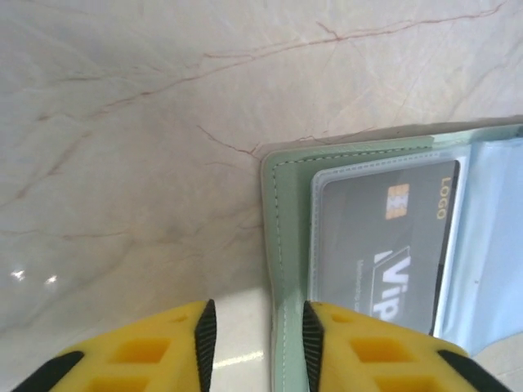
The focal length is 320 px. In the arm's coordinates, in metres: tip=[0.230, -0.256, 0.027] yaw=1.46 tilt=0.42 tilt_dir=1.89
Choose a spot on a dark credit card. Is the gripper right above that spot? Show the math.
Dark credit card: pixel (386, 224)
Spot straight below the gripper: (246, 297)
Offset right in the picture ≈ 0.051 m
Offset up in the picture ≈ 0.018 m
Picture right, in the arm's axes = (cos(yaw), sin(yaw)) = (cos(1.46), sin(1.46)) = (0.111, 0.994)
Picture up, in the arm's axes = (-sin(yaw), cos(yaw)) = (-0.994, 0.111)
Move = offset right × picture right + offset up × picture up = 0.051 × (0.111, 0.994) + 0.018 × (-0.994, 0.111) = (-0.012, 0.053) m
Target = tip + move = (0.230, -0.256) + (-0.012, 0.053) = (0.218, -0.203) m
Distance to move = √((-0.012)² + 0.053²) = 0.054 m
Lined up (within 0.02 m)? 0.054 ≥ 0.02, so no
